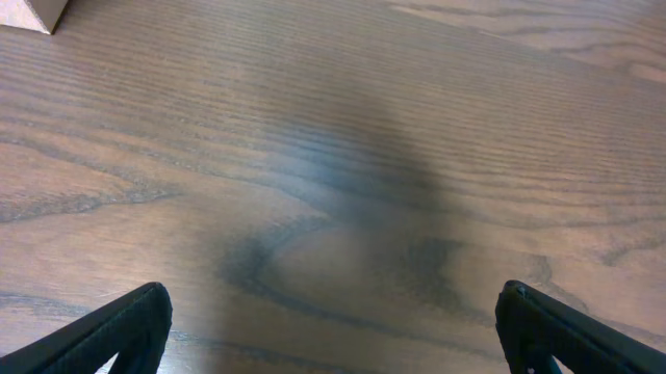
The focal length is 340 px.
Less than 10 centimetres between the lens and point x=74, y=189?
nope
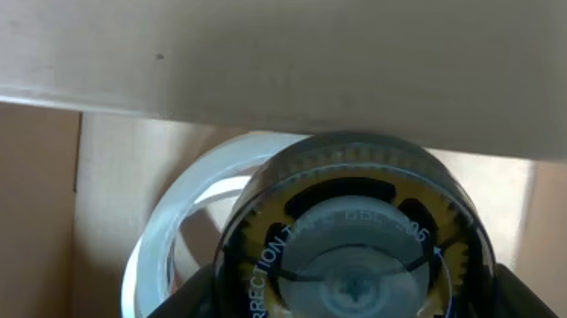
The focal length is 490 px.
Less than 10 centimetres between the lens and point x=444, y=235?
yep
